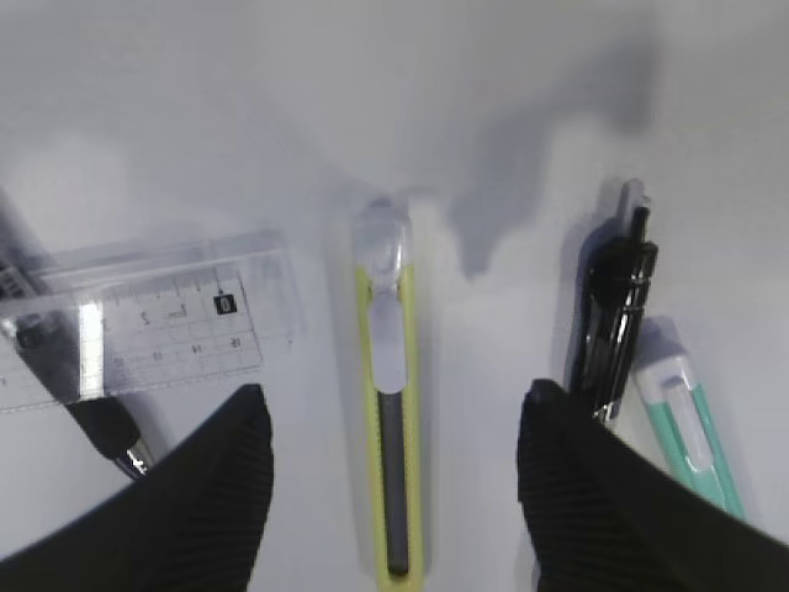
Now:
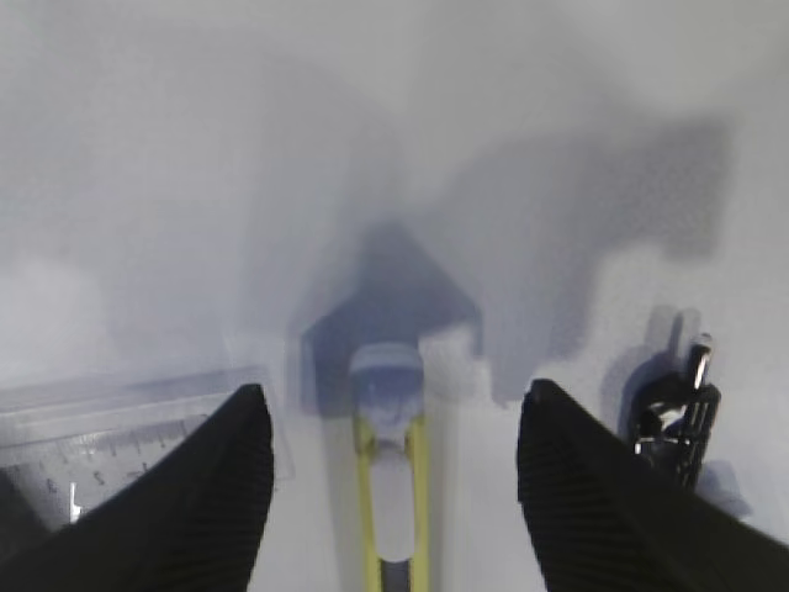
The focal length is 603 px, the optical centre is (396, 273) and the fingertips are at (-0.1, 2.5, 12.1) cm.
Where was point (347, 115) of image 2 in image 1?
out of view
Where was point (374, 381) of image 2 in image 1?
[370, 236]
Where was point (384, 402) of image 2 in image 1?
[378, 255]
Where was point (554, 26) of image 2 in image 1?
out of view
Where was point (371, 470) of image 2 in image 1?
[369, 312]
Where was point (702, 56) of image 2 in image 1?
out of view
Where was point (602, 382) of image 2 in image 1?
[561, 247]
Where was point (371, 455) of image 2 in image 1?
[369, 299]
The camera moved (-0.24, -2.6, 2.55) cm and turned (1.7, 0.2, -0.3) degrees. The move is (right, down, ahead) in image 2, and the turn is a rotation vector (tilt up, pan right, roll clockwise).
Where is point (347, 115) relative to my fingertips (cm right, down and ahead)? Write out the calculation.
Same point in image 1: out of view, so can't triangulate
Depth ≈ 11.3 cm
Right of the camera = (x - centre x) * depth / focal length = (347 - 396) * 11.3 / 603 = -0.9 cm
Down from the camera = (y - centre y) * depth / focal length = (115 - 273) * 11.3 / 603 = -3.0 cm
From the fingertips = (right, down, depth) - fingertips = (-0.9, -3.0, 11.3) - (-0.1, 2.5, 12.1) = (-0.8, -5.5, -0.8) cm
Between the fingers? no
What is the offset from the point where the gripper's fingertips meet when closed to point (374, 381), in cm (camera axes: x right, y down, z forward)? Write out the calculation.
Same point in image 1: (370, 236)
Lens distortion: small
Without the rotation = (370, 236) rotated by (-1.7, -0.2, 0.3) degrees = (368, 254)
Disparity in y = 254 - 381 = -127 px
Pixels from centre = 254 - 273 = -19 px
Depth = (focal length * move down - pixels from centre * move ahead) / disparity = (603 * (-2.6) - (-19) * 2.55) / (-127) = (-1567.8 - (-48.45)) / (-127) = -1519.35 / (-127) = 12.0 cm
Right of the camera = (x - centre x) * depth / focal length = (374 - 396) * 12.0 / 603 = -0.4 cm
Down from the camera = (y - centre y) * depth / focal length = (381 - 273) * 12.0 / 603 = 2.1 cm
From the fingertips = (right, down, depth) - fingertips = (-0.4, 2.1, 12.0) - (-0.1, 2.5, 12.1) = (-0.3, -0.4, -0.1) cm
Between the fingers? yes
